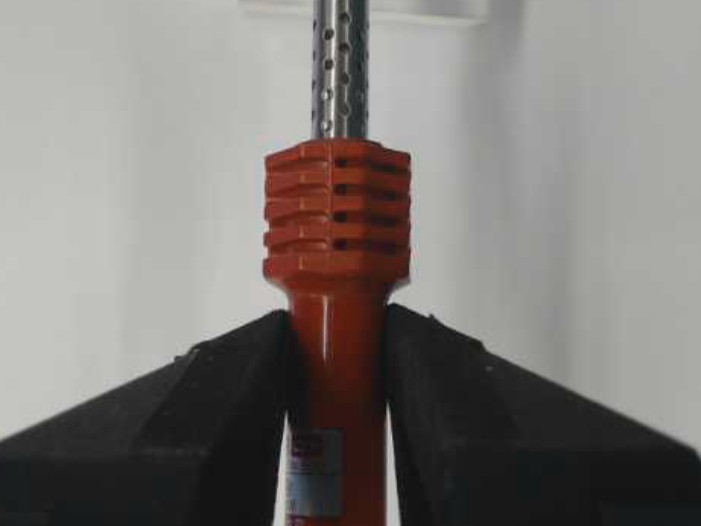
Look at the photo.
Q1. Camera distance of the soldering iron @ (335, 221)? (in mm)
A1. 152 mm.

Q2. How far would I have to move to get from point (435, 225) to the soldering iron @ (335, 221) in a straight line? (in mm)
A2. 81 mm.

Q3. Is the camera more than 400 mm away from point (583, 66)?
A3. Nope.

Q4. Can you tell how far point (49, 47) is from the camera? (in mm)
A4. 216 mm.

